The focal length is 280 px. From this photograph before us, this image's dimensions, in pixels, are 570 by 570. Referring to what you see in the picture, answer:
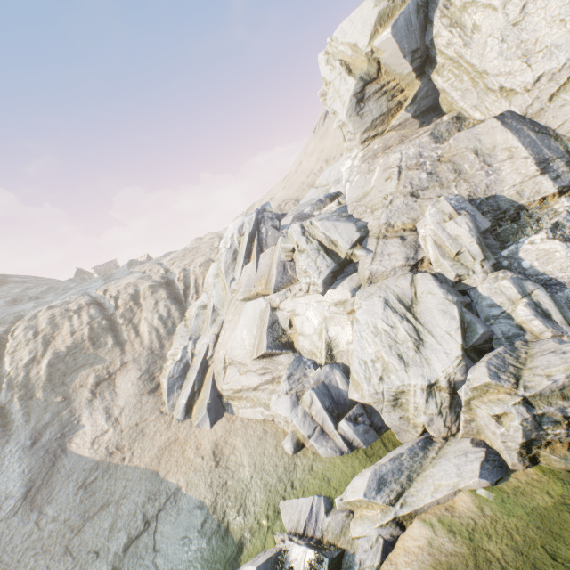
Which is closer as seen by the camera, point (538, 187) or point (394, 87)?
point (538, 187)

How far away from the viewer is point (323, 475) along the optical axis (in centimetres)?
1098

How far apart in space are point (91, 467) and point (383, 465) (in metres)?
16.0

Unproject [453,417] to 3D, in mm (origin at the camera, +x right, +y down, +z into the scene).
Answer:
(5792, 4539, 9781)

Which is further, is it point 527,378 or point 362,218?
point 362,218

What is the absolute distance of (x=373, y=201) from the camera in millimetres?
17094

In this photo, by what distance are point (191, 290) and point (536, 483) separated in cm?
2959

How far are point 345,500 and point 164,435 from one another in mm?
11659

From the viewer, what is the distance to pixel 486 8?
13.5 m

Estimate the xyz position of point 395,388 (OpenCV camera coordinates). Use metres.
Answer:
(4.13, 3.87, 10.62)

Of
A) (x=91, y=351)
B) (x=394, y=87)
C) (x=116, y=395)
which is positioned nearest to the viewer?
(x=394, y=87)

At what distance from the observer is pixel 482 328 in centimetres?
1023

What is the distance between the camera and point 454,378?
9.70 m

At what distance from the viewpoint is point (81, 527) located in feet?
42.1

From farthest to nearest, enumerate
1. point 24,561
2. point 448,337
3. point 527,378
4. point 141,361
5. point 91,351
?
point 91,351 > point 141,361 > point 24,561 > point 448,337 > point 527,378

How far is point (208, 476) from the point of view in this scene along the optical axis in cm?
1315

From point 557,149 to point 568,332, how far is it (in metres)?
8.68

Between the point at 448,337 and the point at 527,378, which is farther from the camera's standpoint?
the point at 448,337

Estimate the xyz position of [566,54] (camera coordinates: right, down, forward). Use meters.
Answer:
(11.82, -9.66, 11.95)

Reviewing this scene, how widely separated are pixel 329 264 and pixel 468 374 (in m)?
8.85

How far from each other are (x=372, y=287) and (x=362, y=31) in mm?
16452

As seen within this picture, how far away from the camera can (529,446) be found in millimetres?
7680

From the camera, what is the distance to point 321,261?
54.2 ft
